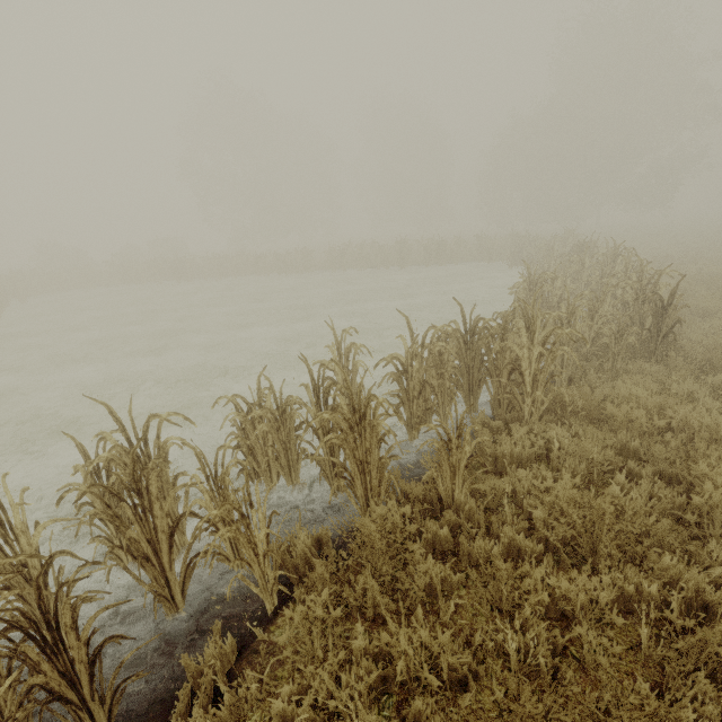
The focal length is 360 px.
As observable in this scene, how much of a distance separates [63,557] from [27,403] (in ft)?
22.9

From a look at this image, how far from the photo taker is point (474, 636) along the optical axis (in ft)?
9.23

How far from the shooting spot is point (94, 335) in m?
14.9

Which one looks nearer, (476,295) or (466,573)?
(466,573)

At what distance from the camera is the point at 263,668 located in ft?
9.32

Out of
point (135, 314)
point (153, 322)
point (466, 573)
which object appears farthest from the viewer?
point (135, 314)

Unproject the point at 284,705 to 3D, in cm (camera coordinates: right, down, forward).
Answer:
(-52, 235, 246)

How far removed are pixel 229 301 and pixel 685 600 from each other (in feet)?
65.1

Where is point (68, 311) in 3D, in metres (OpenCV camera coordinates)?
(-16.02, -2.68, 19.75)

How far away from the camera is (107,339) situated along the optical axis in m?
14.4

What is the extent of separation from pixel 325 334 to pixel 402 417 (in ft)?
26.4

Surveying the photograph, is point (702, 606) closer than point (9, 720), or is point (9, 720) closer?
point (9, 720)

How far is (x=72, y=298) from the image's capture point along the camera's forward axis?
23719mm

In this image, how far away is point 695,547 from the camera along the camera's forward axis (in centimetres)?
311

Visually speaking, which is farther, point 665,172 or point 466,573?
point 665,172

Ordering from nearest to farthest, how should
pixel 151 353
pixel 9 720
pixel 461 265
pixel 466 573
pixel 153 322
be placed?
pixel 9 720 → pixel 466 573 → pixel 151 353 → pixel 153 322 → pixel 461 265

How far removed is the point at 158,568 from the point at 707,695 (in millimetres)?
4061

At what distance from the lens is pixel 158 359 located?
11695mm

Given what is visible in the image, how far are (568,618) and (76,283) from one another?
34.7 meters

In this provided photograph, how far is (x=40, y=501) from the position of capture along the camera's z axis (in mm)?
5410

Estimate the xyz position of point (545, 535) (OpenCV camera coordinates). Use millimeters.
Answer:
(1817, 1717, 3557)
